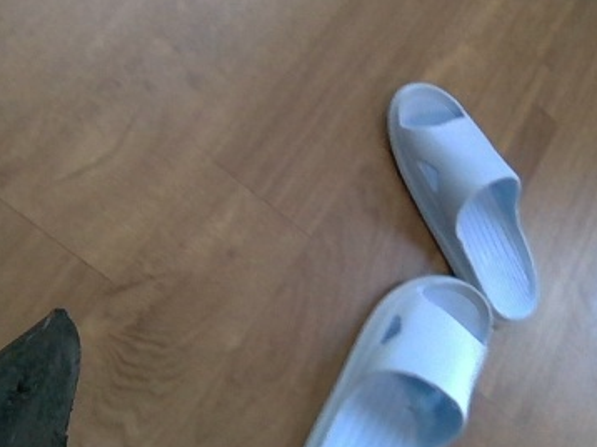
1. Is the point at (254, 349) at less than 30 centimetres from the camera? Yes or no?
no
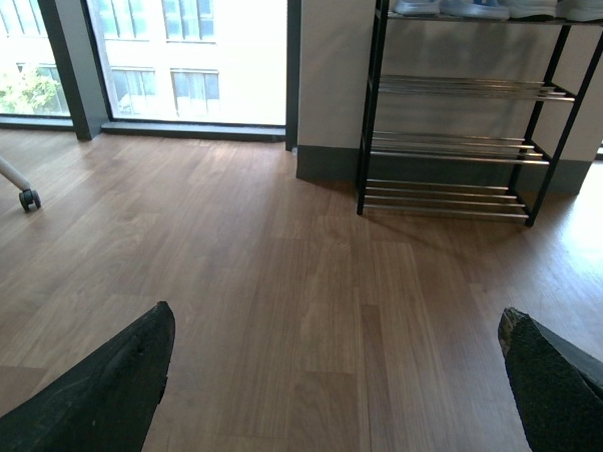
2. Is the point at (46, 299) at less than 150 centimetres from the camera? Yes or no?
yes
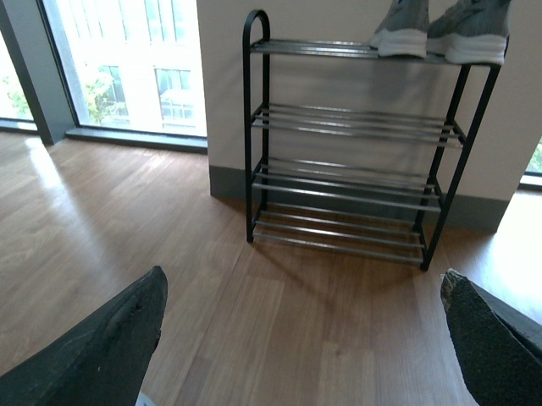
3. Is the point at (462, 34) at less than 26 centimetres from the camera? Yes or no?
no
